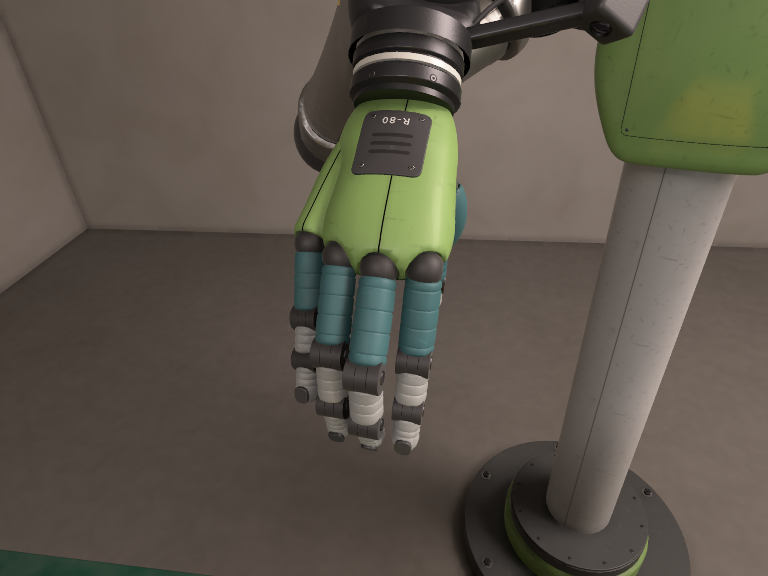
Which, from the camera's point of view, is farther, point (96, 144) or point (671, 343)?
point (96, 144)

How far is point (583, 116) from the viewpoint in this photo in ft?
7.340

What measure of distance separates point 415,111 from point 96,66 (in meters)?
2.737

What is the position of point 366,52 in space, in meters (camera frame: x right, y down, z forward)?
(-0.009, -0.118, 0.251)

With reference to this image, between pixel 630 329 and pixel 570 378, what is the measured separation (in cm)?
100.0

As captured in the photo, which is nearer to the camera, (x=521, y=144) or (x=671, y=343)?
(x=671, y=343)

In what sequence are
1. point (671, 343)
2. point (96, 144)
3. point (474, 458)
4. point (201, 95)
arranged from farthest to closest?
point (96, 144)
point (201, 95)
point (474, 458)
point (671, 343)

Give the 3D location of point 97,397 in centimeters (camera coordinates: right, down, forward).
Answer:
(-102.2, 39.1, 179.4)

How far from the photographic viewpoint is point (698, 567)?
123.1 centimetres

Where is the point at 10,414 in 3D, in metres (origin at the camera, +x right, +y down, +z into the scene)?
(-1.294, 0.438, 1.742)

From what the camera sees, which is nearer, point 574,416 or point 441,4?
point 441,4

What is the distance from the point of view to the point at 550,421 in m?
1.624

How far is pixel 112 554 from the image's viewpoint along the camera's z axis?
1316mm

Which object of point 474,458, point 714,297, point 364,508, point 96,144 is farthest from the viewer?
point 96,144

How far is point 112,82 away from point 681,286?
2.621 m

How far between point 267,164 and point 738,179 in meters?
2.236

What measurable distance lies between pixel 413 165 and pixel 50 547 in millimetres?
1610

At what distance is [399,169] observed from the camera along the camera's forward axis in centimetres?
23.3

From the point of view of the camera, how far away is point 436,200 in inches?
9.01

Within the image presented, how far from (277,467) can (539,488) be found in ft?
2.485

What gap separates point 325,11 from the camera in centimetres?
213.9

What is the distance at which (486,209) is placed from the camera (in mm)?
2545

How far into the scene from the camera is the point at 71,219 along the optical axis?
110.88 inches
